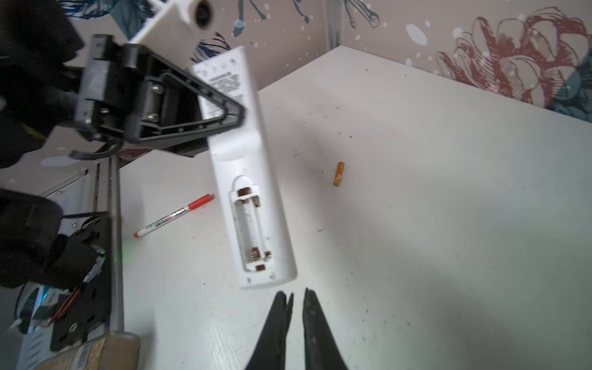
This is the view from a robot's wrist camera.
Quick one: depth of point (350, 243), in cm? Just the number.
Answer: 28.0
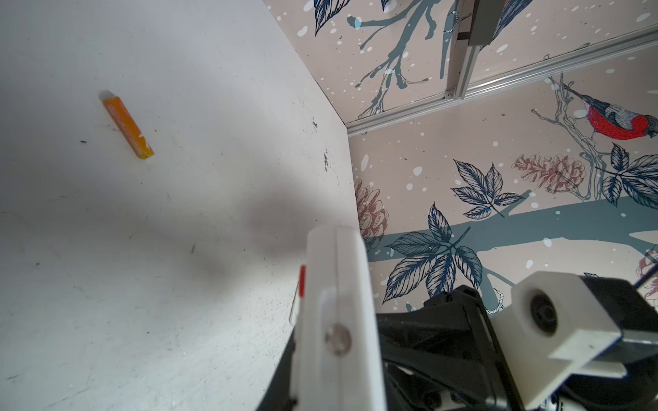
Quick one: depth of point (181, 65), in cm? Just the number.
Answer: 23.5
